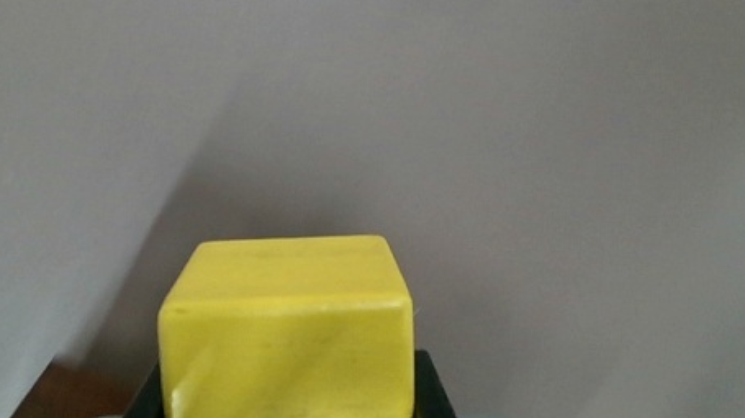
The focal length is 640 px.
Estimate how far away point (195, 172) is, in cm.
42.9
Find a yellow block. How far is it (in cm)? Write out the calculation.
Location: (288, 333)
Opposite edges: (163, 390), (412, 378)
Size in the image = sqrt((412 - 163)**2 + (390 - 378)**2) = 249 px
True size ~ 4.9 cm
Depth = focal length * true size / size in the image = 640 * 4.9 / 249 = 12.6 cm
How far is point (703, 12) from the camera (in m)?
0.444
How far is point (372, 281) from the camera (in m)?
0.133
